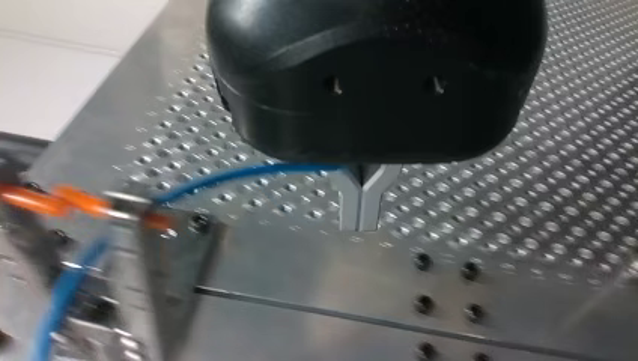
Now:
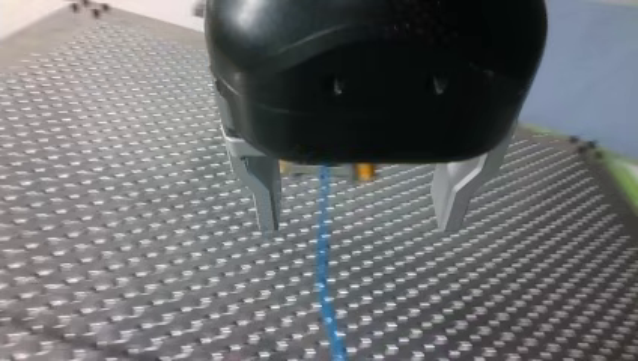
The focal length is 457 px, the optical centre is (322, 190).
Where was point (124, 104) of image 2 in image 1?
out of view
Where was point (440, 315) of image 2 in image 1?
out of view
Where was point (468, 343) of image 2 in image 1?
out of view
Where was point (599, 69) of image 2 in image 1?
out of view
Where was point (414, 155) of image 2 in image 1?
on the gripper
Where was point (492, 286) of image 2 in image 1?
out of view
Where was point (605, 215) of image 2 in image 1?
out of view
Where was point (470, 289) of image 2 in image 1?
out of view
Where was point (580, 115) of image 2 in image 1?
out of view
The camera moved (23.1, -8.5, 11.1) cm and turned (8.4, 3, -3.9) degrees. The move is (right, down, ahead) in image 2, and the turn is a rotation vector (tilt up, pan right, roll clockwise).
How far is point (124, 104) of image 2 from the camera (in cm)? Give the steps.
Match in image 1: out of view, so can't triangulate
Depth ~ 50.6 cm
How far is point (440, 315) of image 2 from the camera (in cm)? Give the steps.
Match in image 1: out of view, so can't triangulate
Depth ~ 37.8 cm
